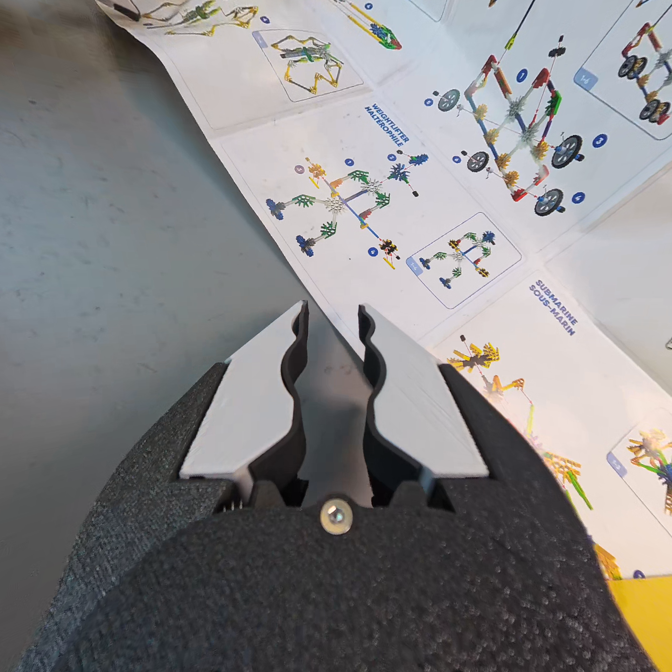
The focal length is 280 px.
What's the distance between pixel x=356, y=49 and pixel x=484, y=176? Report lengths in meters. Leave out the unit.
0.147

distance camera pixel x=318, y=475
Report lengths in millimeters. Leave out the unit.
143

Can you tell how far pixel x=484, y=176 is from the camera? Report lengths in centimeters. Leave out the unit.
20.4

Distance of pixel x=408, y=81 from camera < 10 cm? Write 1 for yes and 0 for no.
0

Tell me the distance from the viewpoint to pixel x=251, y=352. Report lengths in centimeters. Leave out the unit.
10.0

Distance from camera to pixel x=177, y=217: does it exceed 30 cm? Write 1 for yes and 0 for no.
0

